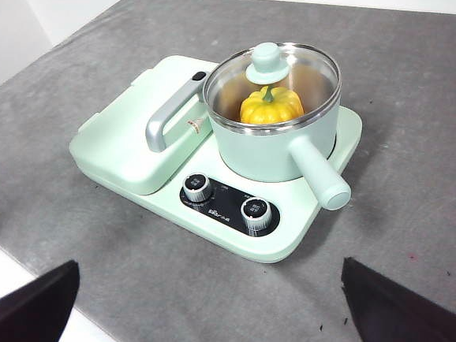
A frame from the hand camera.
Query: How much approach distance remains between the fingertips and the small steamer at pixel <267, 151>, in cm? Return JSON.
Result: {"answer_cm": 27.6}
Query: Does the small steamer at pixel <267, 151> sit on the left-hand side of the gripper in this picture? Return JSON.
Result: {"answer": false}
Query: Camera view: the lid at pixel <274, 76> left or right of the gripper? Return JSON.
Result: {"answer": "right"}
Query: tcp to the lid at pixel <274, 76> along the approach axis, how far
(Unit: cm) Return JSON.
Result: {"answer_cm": 29.6}
